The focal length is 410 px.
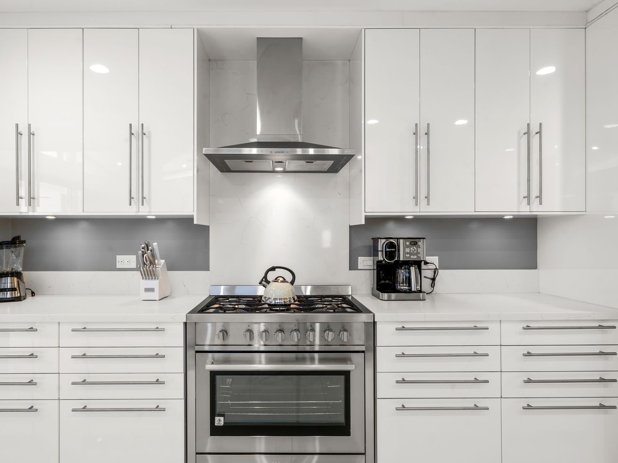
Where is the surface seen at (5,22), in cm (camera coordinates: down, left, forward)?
(-118, 171, 222)

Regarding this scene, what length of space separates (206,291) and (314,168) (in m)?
1.08

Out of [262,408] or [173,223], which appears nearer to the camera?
[262,408]

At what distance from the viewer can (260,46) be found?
2456 mm

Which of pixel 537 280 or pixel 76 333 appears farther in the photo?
pixel 537 280

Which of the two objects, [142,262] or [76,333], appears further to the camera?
[142,262]

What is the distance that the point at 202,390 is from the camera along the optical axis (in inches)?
80.3

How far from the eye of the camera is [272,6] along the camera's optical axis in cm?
229

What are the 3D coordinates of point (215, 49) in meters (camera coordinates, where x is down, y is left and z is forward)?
(-1.15, 0.60, 2.58)

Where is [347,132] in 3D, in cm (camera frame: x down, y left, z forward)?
(-66, -25, 279)

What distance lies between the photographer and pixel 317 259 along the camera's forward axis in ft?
9.10

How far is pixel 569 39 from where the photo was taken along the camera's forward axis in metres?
2.47

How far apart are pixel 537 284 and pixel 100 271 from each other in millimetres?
2935

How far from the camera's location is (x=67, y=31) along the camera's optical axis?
2.25m

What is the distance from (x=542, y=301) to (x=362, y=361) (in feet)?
3.86

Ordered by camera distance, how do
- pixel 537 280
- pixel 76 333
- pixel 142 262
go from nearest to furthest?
pixel 76 333, pixel 142 262, pixel 537 280

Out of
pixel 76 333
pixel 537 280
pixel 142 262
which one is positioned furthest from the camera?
pixel 537 280

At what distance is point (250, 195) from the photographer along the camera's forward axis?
9.02ft

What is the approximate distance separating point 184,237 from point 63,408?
1.20 m

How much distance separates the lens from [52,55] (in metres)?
2.25

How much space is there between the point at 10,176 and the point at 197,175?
3.45ft

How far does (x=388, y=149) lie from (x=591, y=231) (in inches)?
47.6

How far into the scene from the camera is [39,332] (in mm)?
1966
